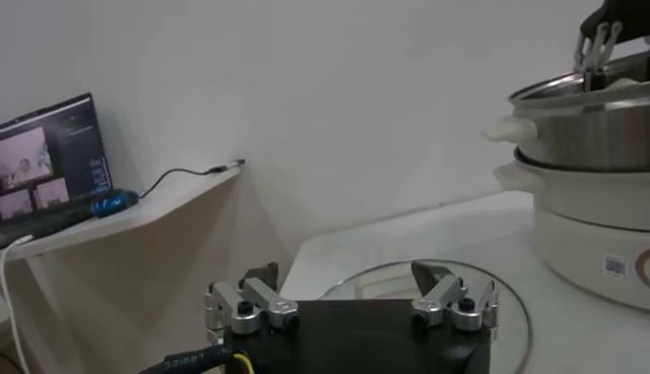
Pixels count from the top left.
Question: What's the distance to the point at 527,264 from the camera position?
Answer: 438 mm

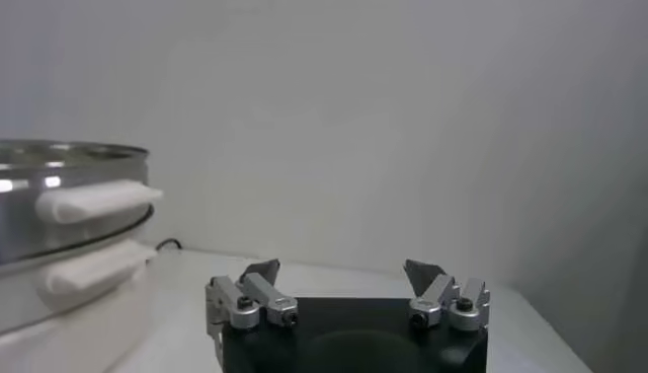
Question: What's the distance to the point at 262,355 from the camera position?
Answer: 129 mm

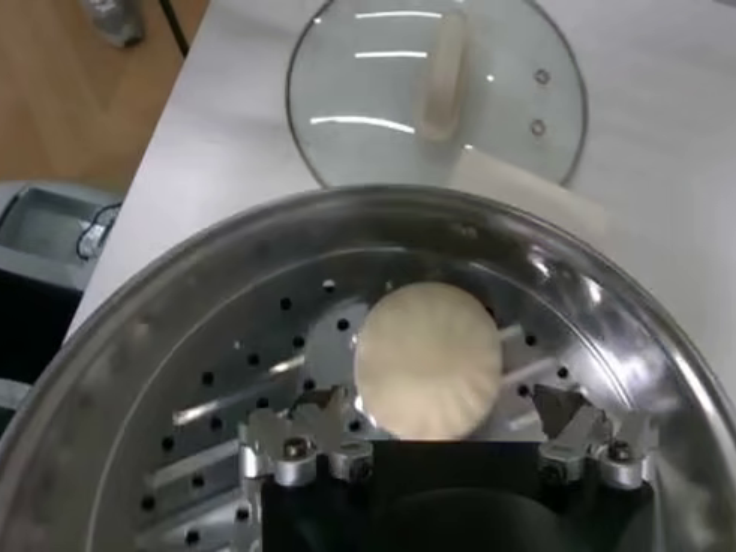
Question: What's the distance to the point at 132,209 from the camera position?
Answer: 456 mm

